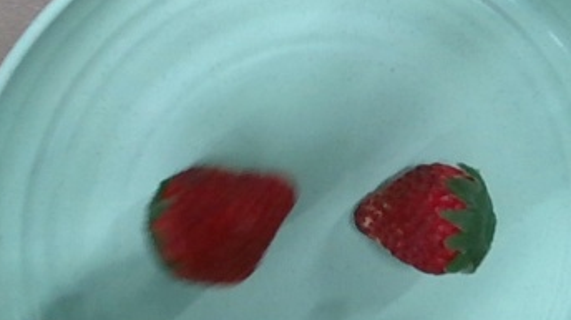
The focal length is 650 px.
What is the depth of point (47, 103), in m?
0.16
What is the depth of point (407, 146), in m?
0.18
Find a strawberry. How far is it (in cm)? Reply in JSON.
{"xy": [429, 214], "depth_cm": 16.3}
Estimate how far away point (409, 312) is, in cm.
18.9
